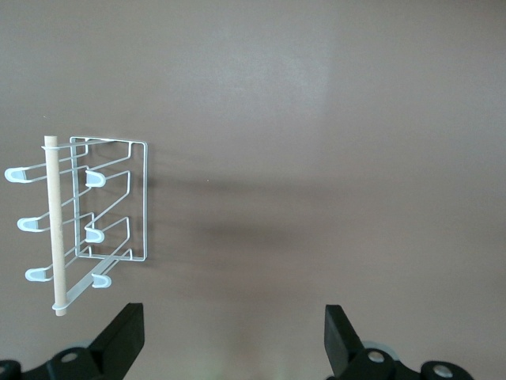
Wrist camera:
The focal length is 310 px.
In the photo, the rack seen at (x=92, y=233) is found to the left of the gripper.
From where the picture was taken, the rack seen at (x=92, y=233) is about 41.8 cm away.
